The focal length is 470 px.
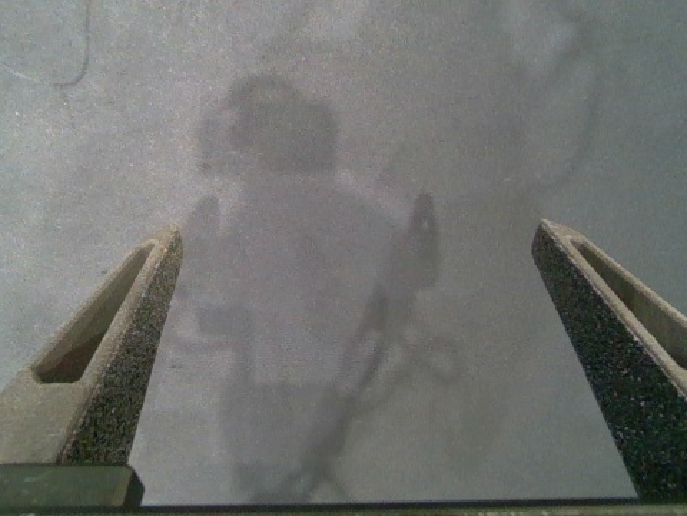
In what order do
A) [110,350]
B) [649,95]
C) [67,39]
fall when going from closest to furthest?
[110,350] → [67,39] → [649,95]

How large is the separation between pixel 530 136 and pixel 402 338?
0.379ft

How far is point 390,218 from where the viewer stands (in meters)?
0.22

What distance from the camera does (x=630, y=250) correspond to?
245 mm

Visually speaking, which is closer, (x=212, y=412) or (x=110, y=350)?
(x=110, y=350)

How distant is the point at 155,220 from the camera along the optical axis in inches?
8.20

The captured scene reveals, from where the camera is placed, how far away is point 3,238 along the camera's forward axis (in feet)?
0.66

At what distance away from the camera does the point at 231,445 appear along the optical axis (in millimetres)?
249

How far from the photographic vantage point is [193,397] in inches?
9.35

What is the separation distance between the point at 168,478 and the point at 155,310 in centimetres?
19.2

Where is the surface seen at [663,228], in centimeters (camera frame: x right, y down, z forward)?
(16.2, -1.5, 24.4)

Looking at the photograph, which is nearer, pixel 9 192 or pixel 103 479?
pixel 103 479

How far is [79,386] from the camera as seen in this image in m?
0.07

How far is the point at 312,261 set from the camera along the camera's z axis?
0.23 meters

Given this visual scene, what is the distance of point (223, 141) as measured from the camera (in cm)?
20.3

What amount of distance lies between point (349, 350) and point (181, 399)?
0.300 feet

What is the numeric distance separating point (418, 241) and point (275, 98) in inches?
3.71

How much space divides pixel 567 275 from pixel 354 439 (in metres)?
0.18

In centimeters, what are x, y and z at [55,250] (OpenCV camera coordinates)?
(-13.3, -0.4, 20.6)

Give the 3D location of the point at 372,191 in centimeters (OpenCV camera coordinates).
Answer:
(1.3, -3.1, 21.8)

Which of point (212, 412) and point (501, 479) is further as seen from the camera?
point (501, 479)

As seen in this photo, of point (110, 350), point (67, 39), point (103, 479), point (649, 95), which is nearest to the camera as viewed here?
point (103, 479)

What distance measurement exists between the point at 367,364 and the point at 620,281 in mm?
159
